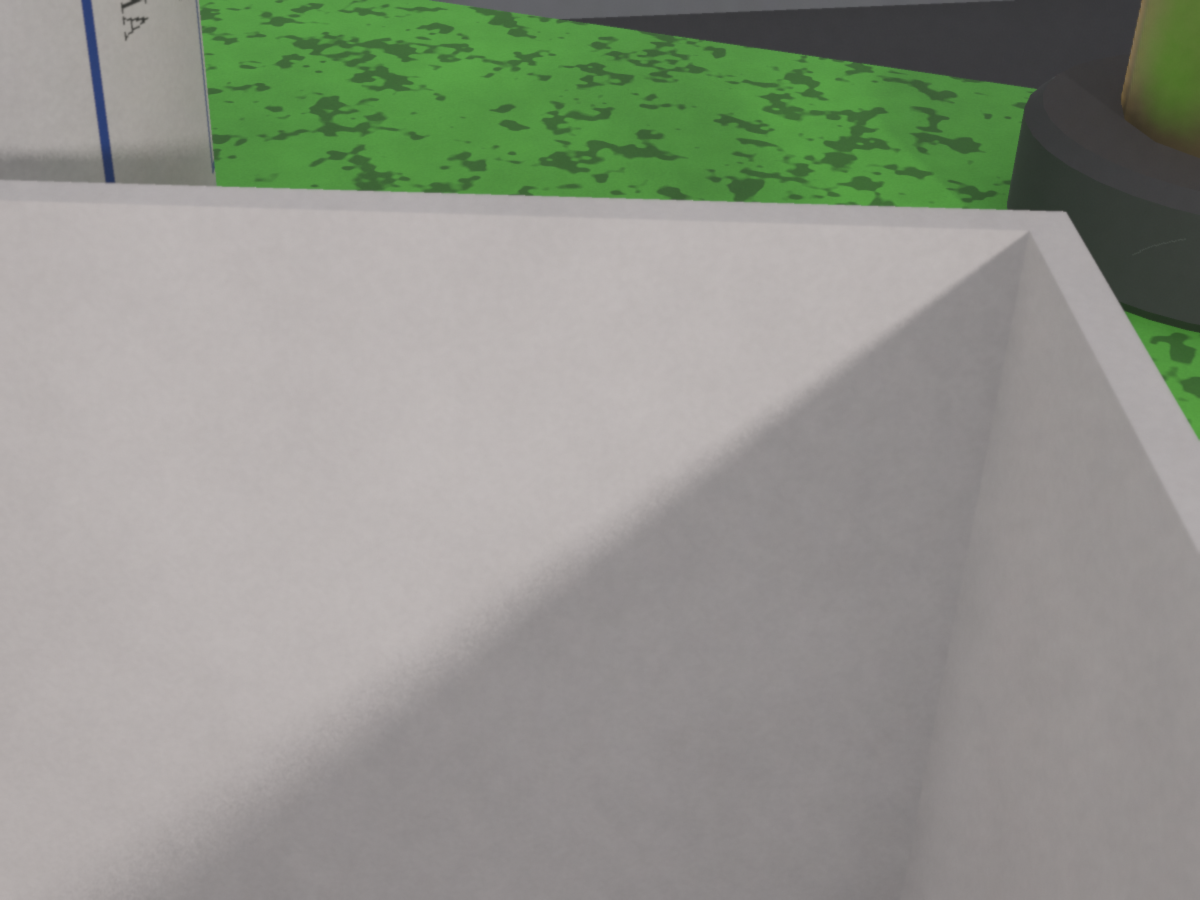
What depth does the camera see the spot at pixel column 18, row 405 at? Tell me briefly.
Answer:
Maybe 169 millimeters.
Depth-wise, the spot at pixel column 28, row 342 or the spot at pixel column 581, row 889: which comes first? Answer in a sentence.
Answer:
The spot at pixel column 28, row 342 is closest.
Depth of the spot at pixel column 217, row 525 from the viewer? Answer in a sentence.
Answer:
It's 178 millimeters away.
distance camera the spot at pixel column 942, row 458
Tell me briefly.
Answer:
Roughly 174 millimeters from the viewpoint.
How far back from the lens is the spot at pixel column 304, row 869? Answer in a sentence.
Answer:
It's 206 millimeters away.
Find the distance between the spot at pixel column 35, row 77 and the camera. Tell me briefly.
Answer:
198 millimeters, roughly.
